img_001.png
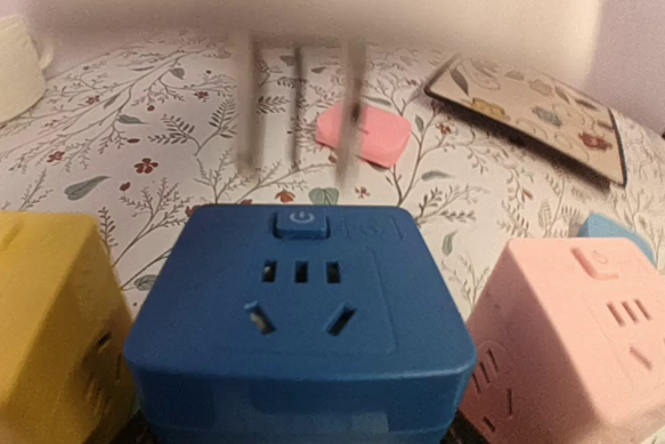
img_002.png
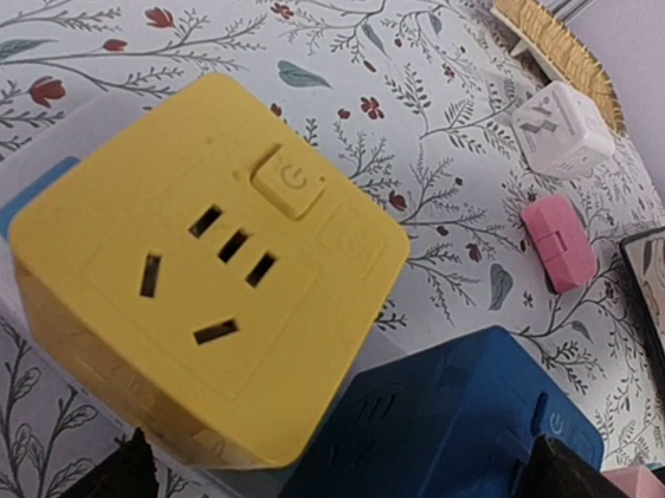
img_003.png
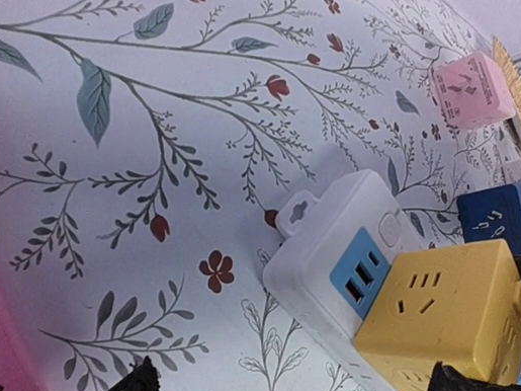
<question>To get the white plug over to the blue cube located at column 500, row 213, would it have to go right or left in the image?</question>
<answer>right</answer>
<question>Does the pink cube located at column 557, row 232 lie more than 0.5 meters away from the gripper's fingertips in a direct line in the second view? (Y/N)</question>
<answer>N</answer>
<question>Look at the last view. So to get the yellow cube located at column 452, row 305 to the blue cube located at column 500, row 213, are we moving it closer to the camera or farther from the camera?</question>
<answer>farther</answer>
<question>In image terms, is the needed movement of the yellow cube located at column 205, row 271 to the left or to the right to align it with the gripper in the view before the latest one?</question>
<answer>right</answer>
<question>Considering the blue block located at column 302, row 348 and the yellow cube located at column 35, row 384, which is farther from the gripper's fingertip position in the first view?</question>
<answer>the yellow cube</answer>
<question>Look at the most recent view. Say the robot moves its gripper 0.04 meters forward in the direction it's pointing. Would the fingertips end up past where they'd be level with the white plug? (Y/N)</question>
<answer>N</answer>
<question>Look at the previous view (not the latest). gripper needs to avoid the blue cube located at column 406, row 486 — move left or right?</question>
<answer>left</answer>
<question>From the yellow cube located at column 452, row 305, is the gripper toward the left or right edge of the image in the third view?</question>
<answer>left</answer>
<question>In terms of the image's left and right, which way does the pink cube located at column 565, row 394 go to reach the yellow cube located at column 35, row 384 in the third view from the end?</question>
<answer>left</answer>
